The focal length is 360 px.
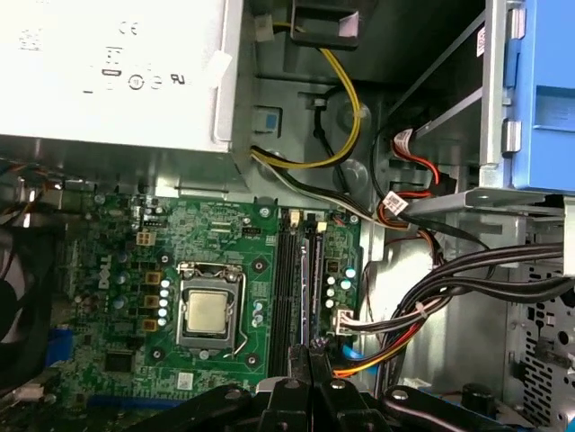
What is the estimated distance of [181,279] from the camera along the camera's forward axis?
0.924 feet

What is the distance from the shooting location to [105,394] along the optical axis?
278 mm

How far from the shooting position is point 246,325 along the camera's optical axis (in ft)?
0.936

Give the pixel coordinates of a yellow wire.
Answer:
[356,113]

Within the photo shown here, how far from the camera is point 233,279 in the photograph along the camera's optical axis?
0.284 m

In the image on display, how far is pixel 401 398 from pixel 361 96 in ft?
0.853

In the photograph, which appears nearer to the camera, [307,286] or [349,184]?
[307,286]

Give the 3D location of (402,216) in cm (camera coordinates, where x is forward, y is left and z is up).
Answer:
(22.9, -7.5, 0.3)

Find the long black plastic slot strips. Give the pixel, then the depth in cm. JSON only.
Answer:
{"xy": [287, 288], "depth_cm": 28.3}

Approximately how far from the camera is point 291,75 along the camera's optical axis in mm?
293

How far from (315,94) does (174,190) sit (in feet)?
0.472

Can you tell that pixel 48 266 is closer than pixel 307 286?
Yes

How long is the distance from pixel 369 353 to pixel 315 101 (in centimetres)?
21.7

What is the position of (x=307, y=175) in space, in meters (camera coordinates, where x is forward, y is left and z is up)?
(0.302, -0.018, 0.039)

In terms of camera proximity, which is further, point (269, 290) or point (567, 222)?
point (269, 290)

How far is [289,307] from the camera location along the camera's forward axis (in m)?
0.282

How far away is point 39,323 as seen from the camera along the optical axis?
22.6cm

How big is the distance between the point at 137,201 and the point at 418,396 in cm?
25.1

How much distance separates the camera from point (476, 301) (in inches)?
12.37
